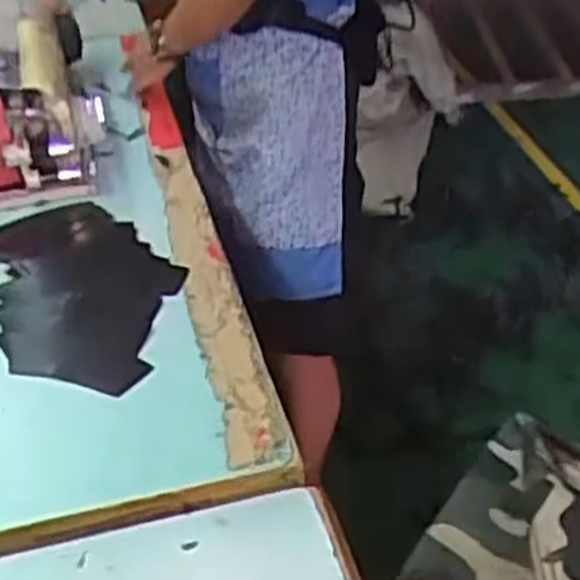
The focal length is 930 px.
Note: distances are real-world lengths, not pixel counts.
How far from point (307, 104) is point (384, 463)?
75.2 cm

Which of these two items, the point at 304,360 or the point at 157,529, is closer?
the point at 157,529

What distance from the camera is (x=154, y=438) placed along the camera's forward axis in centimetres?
81.1

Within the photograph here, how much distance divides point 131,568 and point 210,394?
188mm

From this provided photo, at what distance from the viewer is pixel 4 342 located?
92.0cm

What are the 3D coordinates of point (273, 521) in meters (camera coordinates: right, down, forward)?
(-0.013, 0.186, 0.738)

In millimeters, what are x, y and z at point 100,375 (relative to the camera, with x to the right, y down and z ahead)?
(-174, 78, 852)

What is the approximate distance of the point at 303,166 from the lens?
1.31 m

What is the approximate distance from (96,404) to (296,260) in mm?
554

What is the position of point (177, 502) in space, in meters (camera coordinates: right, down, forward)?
(-0.091, 0.172, 0.748)

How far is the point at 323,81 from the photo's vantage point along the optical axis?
1267 mm

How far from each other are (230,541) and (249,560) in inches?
0.87

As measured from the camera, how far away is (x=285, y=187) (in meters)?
1.30

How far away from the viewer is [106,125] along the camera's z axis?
1254 mm

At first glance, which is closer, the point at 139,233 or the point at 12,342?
the point at 12,342

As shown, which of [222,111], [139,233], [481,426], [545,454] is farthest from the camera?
[481,426]

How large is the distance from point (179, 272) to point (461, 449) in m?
1.01

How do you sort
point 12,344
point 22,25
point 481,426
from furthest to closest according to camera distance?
1. point 481,426
2. point 22,25
3. point 12,344

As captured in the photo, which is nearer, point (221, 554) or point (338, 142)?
point (221, 554)

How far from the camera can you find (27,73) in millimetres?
1100

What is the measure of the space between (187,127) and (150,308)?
1.558 ft

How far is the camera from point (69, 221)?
1.11 meters

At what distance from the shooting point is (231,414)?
2.679 feet
